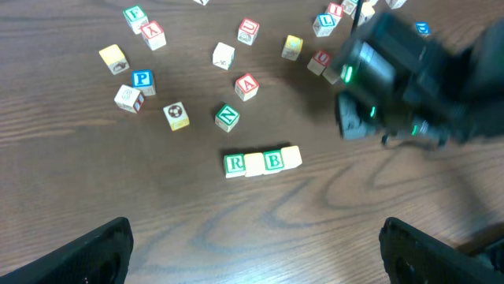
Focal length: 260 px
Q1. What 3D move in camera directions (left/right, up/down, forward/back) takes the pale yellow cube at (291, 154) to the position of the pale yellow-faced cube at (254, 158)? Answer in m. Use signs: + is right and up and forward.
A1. [-0.059, -0.007, -0.015]

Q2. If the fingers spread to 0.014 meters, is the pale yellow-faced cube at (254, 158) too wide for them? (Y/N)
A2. Y

